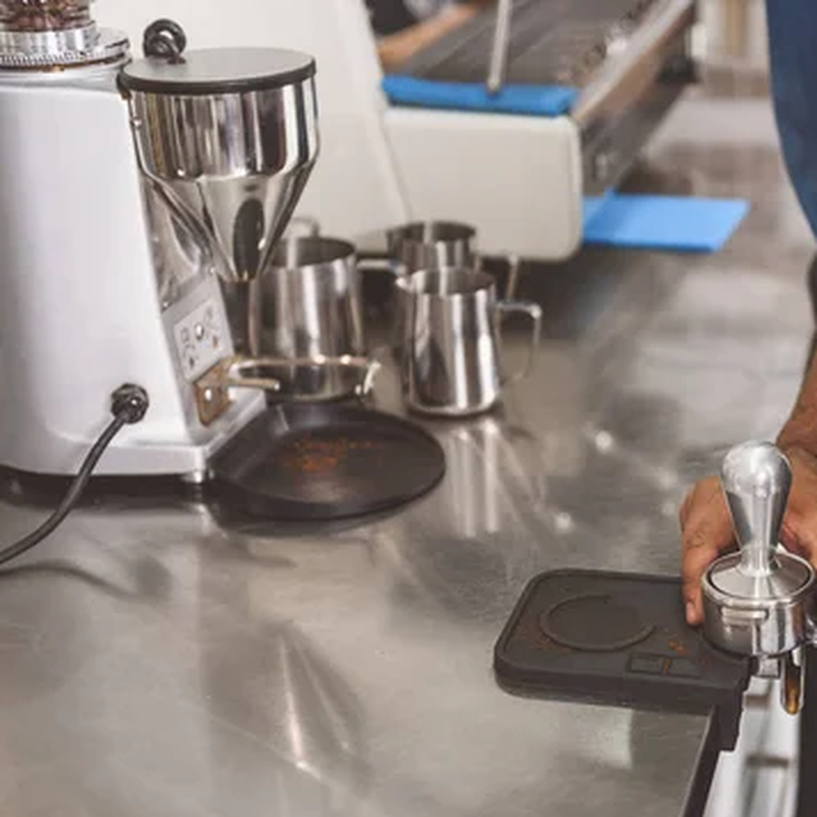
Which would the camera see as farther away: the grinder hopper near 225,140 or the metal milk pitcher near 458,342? metal milk pitcher
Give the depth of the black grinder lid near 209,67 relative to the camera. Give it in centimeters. 184
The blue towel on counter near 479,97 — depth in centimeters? 238
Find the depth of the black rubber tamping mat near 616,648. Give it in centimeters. 173
